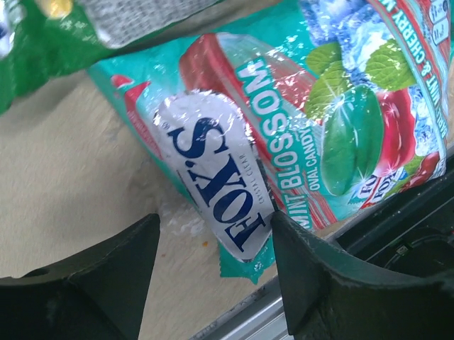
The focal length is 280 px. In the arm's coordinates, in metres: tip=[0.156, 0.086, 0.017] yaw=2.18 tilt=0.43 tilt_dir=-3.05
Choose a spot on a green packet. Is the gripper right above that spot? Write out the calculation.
Green packet: at (51, 38)
Going straight down, the gripper lands at: (215, 218)
Error right in the picture ≈ -0.054 m
Error up in the picture ≈ 0.087 m
Picture right, in the arm's axes = (cos(yaw), sin(yaw)) = (cos(2.18), sin(2.18)) = (-0.572, 0.820)
Picture up, in the arm's axes = (-sin(yaw), cos(yaw)) = (-0.820, -0.572)
Move = error right × picture right + error up × picture up = -0.054 × (-0.572, 0.820) + 0.087 × (-0.820, -0.572) = (-0.040, -0.094) m
Target = tip + move = (0.156, 0.086) + (-0.040, -0.094) = (0.116, -0.008) m
Distance to move = √((-0.040)² + (-0.094)²) = 0.102 m
Lined up (within 0.02 m)? 0.102 ≥ 0.02, so no
